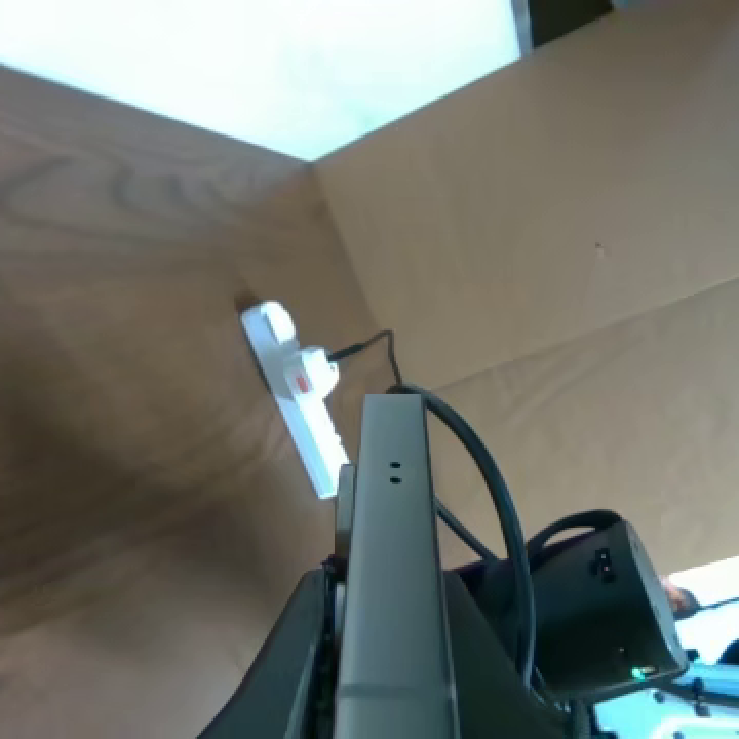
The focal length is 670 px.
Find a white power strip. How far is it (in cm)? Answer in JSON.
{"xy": [300, 372], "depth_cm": 65.4}
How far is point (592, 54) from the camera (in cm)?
93.7
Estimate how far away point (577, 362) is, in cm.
102.2
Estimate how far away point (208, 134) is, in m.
0.748
